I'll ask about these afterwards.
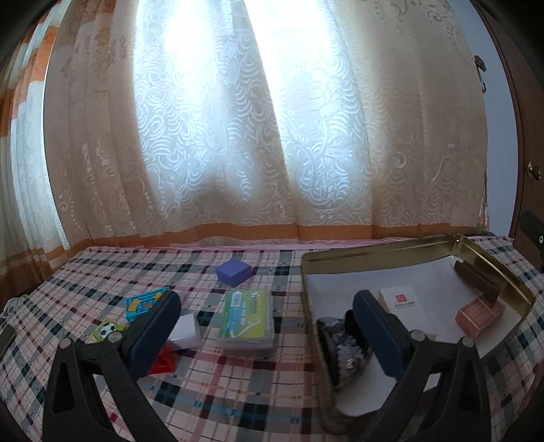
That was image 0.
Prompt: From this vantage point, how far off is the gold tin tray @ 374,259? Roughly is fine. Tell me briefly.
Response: Estimated at 25 cm.

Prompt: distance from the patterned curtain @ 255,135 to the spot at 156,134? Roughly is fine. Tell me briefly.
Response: Best guess: 19 cm.

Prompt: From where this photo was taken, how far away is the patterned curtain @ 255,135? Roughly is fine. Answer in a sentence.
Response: I'd estimate 30 cm.

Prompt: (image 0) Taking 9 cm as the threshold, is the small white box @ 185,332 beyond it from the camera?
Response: Yes

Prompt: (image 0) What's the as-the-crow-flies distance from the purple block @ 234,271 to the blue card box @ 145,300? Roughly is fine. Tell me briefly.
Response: About 13 cm, straight-line.

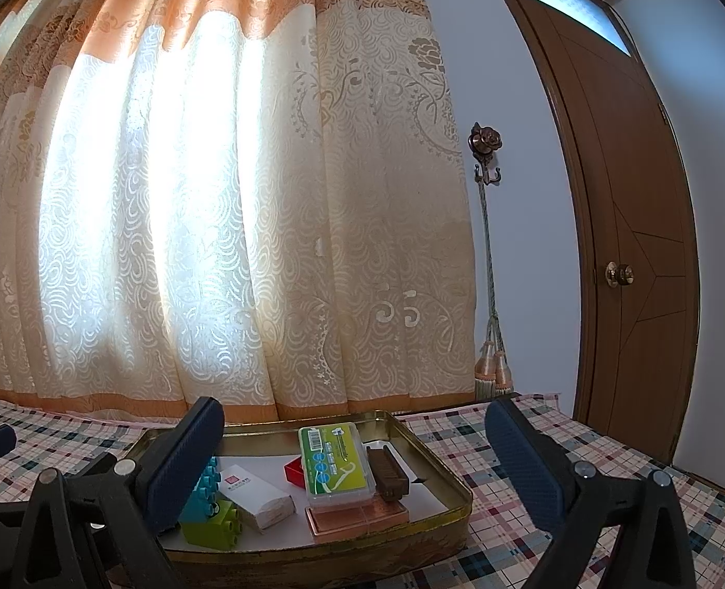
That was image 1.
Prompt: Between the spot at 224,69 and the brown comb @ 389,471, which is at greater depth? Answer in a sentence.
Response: The spot at 224,69 lies farther out.

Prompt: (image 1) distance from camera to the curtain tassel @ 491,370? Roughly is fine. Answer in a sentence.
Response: The curtain tassel @ 491,370 sits about 52 cm away.

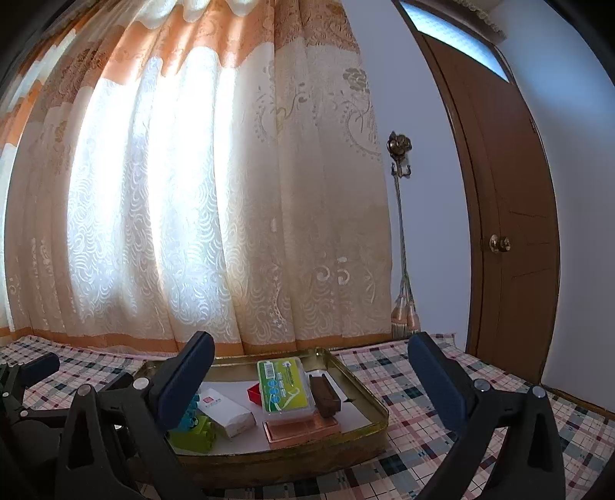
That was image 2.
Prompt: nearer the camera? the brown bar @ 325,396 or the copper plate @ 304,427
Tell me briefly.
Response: The copper plate, I think.

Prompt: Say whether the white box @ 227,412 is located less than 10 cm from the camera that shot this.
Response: No

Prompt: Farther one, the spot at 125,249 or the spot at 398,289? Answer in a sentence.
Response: My answer is the spot at 398,289.

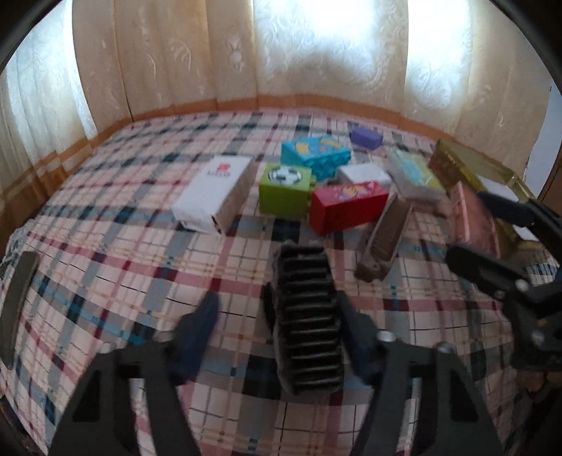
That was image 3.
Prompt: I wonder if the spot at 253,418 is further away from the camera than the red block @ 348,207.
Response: No

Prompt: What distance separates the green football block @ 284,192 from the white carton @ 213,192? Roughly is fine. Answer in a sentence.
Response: The distance is about 5 cm.

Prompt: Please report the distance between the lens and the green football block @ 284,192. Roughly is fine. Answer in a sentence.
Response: The depth is 16 cm.

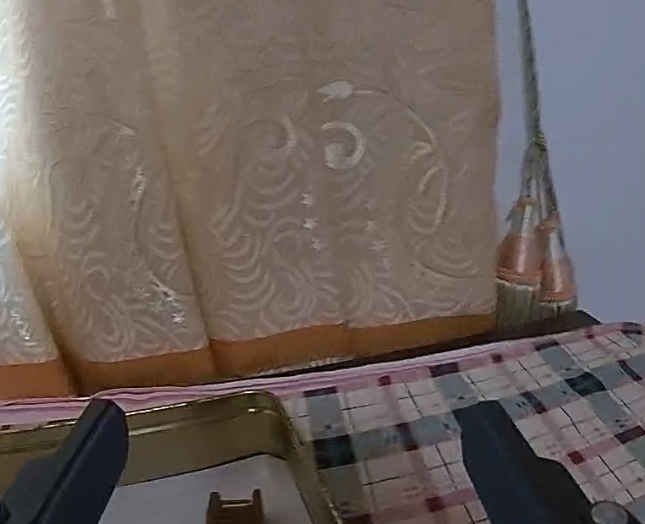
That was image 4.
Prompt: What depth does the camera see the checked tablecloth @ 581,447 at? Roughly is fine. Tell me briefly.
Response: Roughly 24 cm.

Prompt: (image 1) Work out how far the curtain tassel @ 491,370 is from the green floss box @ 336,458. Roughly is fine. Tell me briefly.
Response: Estimated: 38 cm.

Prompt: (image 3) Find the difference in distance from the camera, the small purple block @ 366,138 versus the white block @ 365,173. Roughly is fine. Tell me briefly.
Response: Approximately 7 cm.

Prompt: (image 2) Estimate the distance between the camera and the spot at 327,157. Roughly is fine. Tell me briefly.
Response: 41 cm or so.

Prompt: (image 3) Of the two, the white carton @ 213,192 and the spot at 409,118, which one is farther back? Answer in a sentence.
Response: That's the spot at 409,118.

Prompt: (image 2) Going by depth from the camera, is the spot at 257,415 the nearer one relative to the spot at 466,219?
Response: Yes

